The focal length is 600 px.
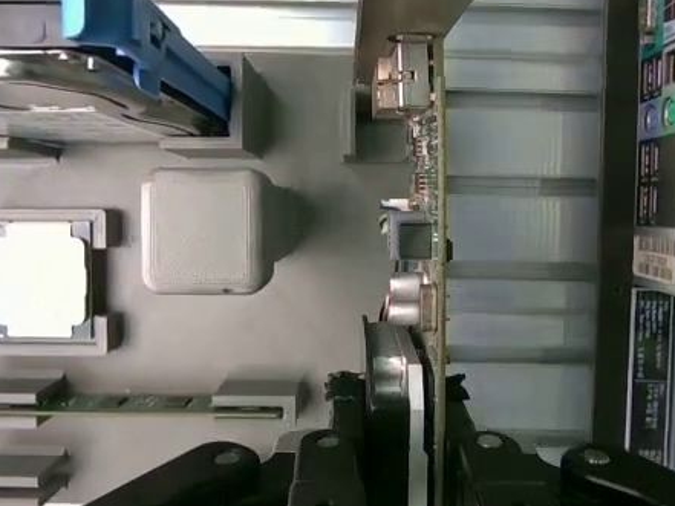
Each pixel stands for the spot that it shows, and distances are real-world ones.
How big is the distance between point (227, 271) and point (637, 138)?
202 mm

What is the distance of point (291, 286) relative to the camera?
281 millimetres

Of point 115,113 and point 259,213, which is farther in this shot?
point 115,113

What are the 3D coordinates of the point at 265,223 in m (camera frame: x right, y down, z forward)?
(-0.017, -0.007, 0.142)

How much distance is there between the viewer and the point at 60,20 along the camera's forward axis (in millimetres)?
126

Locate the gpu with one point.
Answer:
(432, 227)

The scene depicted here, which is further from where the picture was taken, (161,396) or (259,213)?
(161,396)

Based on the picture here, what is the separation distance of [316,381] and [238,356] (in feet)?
0.124

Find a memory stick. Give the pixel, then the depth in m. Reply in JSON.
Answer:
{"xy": [104, 402], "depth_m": 0.275}

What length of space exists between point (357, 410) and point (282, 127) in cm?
17.4

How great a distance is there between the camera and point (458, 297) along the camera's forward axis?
0.283 m

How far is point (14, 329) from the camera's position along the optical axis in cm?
27.3

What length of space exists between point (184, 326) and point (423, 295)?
16.9 cm

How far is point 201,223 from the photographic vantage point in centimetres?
13.7

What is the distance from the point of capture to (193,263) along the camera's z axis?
0.138m

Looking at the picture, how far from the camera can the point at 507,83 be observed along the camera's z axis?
27.3 cm

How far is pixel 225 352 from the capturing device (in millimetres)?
284

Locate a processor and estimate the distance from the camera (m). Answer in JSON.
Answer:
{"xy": [35, 280], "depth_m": 0.269}

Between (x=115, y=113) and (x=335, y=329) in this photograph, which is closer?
(x=115, y=113)

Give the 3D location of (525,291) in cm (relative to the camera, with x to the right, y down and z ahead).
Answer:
(8.8, 1.8, 28.1)
